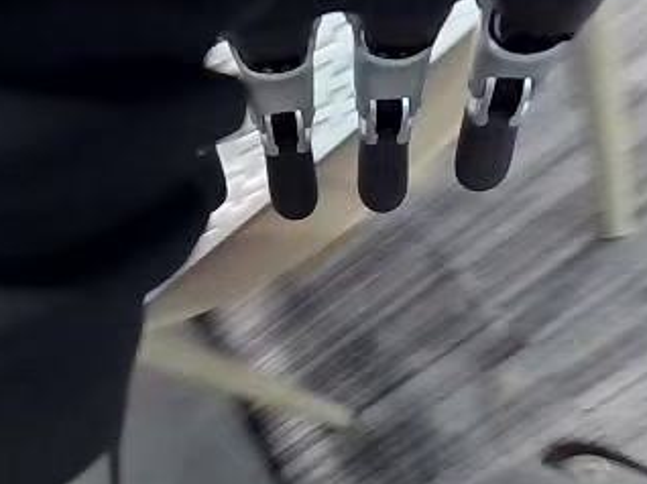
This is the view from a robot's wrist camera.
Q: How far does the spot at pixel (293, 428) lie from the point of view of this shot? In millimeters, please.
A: roughly 640 mm
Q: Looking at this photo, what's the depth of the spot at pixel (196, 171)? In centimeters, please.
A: roughly 6.8 cm
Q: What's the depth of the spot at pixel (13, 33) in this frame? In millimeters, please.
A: roughly 48 mm
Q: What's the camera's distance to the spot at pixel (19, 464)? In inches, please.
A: roughly 2.8 in
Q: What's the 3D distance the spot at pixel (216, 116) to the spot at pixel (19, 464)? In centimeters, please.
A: roughly 4.5 cm
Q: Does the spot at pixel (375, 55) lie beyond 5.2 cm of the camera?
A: yes
